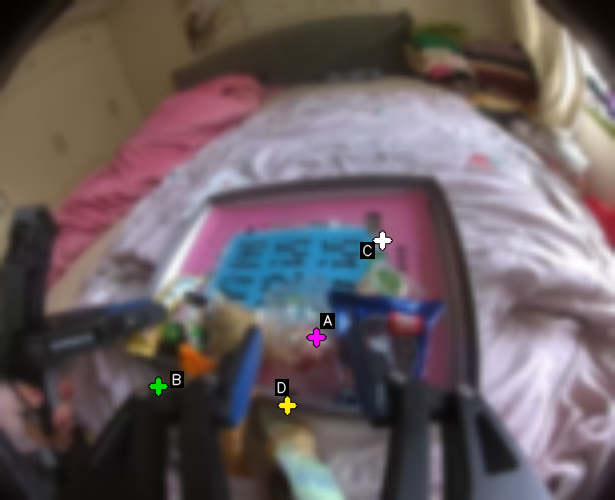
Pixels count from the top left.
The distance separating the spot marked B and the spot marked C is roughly 26 cm.
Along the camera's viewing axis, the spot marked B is 17 cm out.
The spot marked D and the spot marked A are 6 cm apart.
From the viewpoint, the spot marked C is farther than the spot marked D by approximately 7 cm.
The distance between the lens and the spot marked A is 13 cm.
